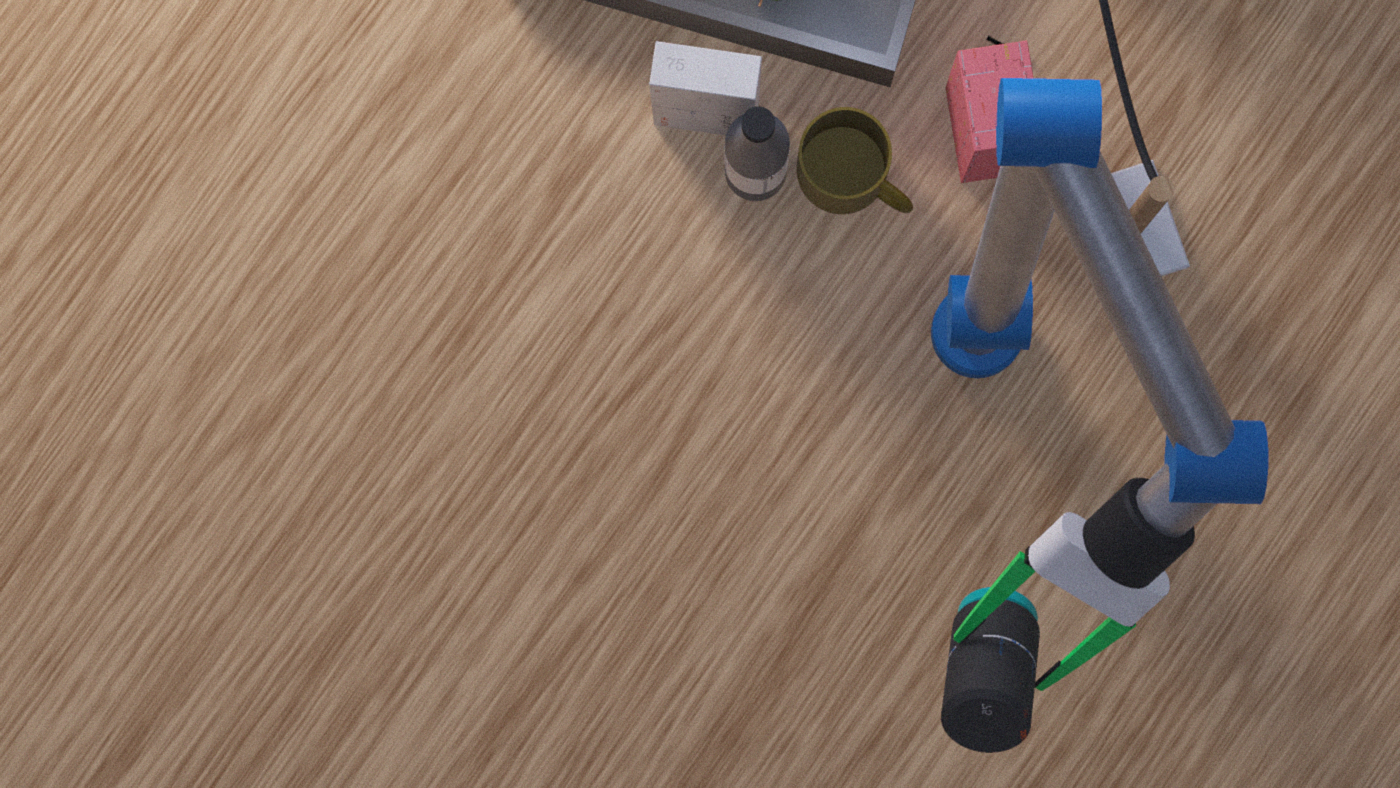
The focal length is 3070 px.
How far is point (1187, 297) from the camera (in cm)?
294.8
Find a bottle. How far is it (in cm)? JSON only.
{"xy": [756, 154], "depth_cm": 279.1}
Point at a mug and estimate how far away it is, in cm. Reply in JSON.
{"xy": [847, 163], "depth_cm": 296.1}
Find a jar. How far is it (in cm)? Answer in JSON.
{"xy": [992, 676], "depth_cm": 258.5}
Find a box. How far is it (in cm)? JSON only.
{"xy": [702, 87], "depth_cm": 278.6}
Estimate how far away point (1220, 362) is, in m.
2.94
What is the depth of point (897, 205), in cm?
292.9
